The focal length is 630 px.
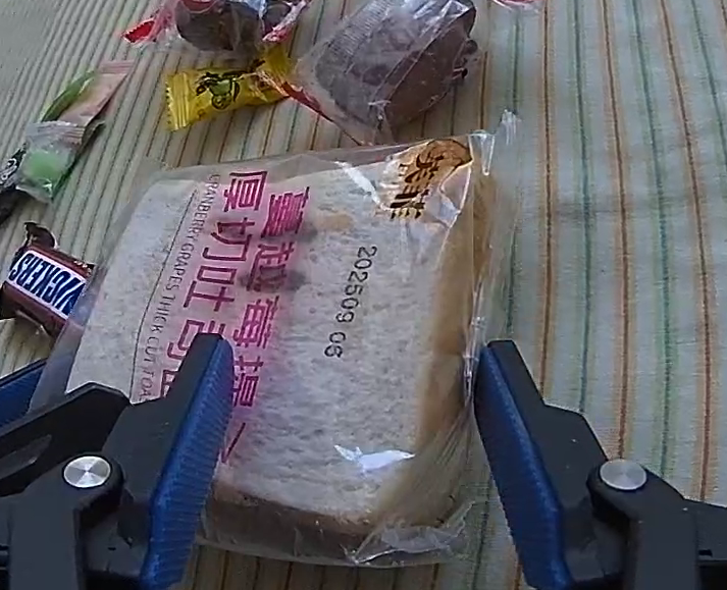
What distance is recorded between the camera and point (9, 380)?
0.498 feet

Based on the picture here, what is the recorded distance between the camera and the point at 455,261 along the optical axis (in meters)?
0.111

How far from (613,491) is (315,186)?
0.285ft

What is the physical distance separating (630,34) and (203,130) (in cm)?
15.0

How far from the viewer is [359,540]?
0.104m

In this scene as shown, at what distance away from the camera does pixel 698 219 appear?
5.27 inches

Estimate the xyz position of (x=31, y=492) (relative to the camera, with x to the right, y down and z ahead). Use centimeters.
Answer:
(-4.3, 2.8, 7.2)

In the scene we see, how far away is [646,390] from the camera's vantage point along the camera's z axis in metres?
0.127

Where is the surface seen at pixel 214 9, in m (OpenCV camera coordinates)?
(-0.052, -0.099, 0.199)

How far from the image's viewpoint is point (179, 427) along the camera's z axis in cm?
9.0

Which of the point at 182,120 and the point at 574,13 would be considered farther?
the point at 182,120

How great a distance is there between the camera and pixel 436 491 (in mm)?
111

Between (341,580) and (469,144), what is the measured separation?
0.343ft

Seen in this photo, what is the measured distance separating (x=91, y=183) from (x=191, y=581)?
161mm

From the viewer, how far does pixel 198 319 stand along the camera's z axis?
13.2cm

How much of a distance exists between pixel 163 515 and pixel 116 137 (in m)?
0.205

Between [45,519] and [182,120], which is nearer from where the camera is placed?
[45,519]

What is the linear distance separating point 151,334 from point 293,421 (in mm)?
45

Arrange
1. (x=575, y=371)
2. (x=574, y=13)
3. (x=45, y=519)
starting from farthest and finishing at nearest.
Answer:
1. (x=574, y=13)
2. (x=575, y=371)
3. (x=45, y=519)

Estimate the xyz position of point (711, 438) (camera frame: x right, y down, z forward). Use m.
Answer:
(0.073, 0.033, 0.117)

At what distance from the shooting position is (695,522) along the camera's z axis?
0.070m

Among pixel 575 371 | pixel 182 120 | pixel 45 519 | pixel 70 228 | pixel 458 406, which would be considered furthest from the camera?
pixel 70 228

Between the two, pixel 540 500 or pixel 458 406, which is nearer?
pixel 540 500
